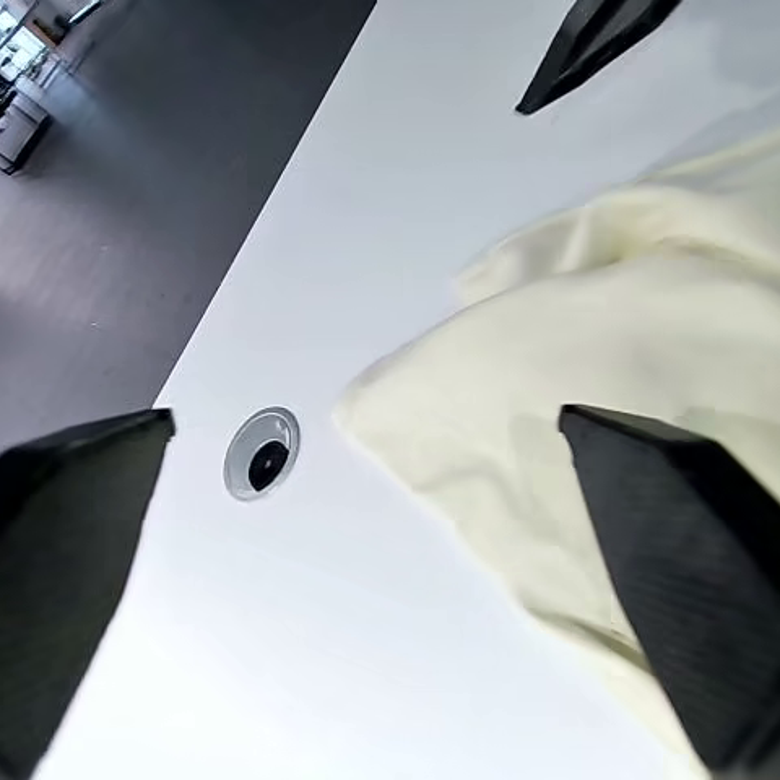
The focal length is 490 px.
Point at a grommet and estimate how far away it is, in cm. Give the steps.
Pixel: (260, 455)
Edges: (239, 498), (284, 408)
Size in pixels = √((284 - 239)² + (498 - 408)²) = 101 px
Real size ≈ 6.5 cm
Distance = focal length · real size / size in pixels = 490 · 6.5 / 101 = 31.5 cm
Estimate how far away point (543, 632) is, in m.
0.18
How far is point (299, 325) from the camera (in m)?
0.36
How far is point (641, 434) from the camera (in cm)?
7.4
